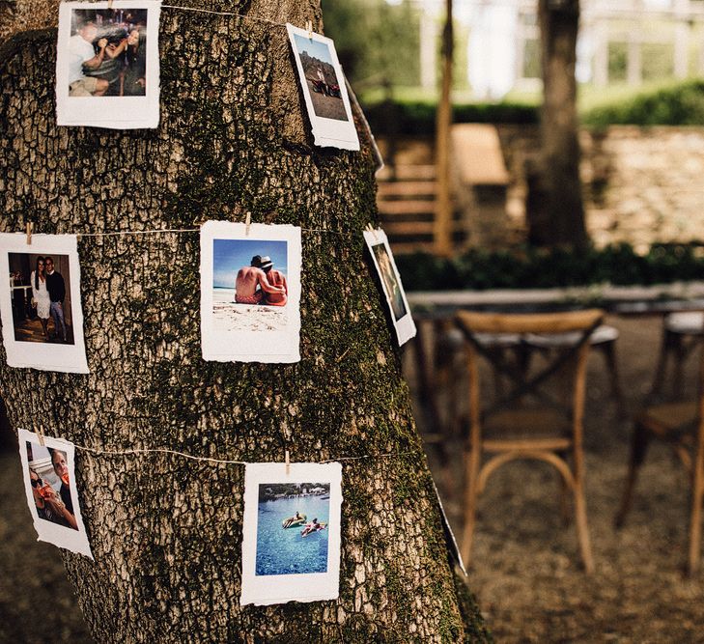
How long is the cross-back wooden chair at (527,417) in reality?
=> 2.9 ft.
